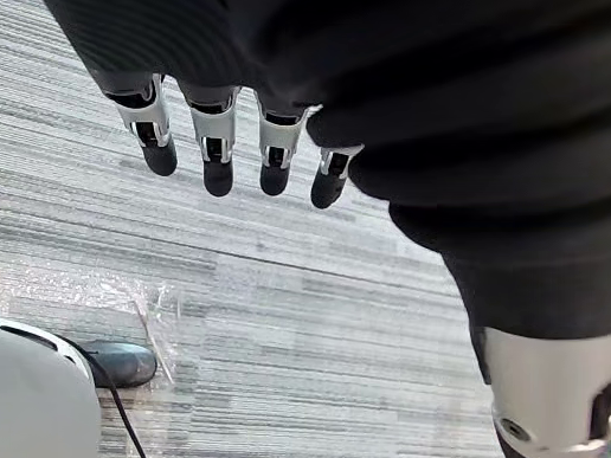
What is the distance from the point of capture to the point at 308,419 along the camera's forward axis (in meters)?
0.620

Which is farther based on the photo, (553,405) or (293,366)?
(293,366)

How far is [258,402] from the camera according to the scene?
59.5 cm

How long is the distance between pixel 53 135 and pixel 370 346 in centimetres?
65.0

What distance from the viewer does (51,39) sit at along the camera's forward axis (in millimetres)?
576

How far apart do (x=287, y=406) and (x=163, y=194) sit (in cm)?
42.0

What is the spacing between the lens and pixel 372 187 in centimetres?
7.2

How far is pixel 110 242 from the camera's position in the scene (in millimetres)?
558

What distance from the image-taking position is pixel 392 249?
28.84 inches

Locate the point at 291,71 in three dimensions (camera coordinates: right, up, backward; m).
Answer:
(-0.002, 0.027, -0.062)

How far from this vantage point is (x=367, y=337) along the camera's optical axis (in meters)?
0.683

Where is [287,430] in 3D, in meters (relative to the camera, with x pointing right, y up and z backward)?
(-0.032, -0.348, -0.605)

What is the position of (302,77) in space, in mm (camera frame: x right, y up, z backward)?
(-1, 26, -62)

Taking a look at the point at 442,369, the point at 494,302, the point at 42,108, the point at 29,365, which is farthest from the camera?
the point at 442,369

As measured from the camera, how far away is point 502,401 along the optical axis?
0.093 metres

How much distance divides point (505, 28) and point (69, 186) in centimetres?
64.2

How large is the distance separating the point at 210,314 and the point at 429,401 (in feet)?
1.536

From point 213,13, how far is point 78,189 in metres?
0.595

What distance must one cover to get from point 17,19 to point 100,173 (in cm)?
27.5

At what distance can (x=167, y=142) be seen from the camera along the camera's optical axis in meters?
0.161

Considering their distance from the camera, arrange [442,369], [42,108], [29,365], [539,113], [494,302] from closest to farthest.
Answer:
[539,113] < [494,302] < [29,365] < [42,108] < [442,369]

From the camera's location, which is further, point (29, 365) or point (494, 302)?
point (29, 365)

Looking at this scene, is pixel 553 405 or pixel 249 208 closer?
pixel 553 405
